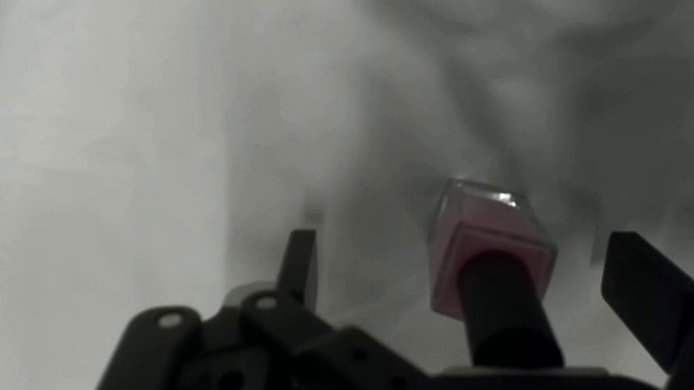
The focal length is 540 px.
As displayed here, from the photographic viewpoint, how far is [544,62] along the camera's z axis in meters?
0.156

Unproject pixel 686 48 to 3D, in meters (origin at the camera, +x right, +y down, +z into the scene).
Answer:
(0.096, -0.042, 0.150)

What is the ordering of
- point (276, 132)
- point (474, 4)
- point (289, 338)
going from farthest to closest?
point (276, 132) > point (474, 4) > point (289, 338)

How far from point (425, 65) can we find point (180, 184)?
91mm

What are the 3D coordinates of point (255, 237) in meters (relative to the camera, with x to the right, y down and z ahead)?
(-0.032, 0.015, 0.188)

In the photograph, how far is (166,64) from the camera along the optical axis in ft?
0.563

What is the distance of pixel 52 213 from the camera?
0.196 metres

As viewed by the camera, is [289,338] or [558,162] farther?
[558,162]

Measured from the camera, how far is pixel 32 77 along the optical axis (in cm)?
17.9

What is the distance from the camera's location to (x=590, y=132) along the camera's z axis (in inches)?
6.34

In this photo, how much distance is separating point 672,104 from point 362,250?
0.105 m

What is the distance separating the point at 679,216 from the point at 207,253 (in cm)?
15.5

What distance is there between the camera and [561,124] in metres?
0.161

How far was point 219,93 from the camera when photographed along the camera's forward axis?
17.2 centimetres

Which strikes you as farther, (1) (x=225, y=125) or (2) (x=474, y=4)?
(1) (x=225, y=125)

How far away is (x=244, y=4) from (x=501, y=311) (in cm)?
11.4

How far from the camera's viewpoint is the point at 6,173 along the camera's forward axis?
0.193 m

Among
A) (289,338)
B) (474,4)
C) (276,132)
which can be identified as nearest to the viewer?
(289,338)

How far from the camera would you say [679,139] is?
0.158 m

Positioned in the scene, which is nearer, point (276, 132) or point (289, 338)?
point (289, 338)

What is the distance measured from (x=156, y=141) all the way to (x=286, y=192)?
4.6 centimetres

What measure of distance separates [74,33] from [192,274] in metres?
0.089

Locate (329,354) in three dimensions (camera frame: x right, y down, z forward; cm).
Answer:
(-0.3, 2.7, 9.2)
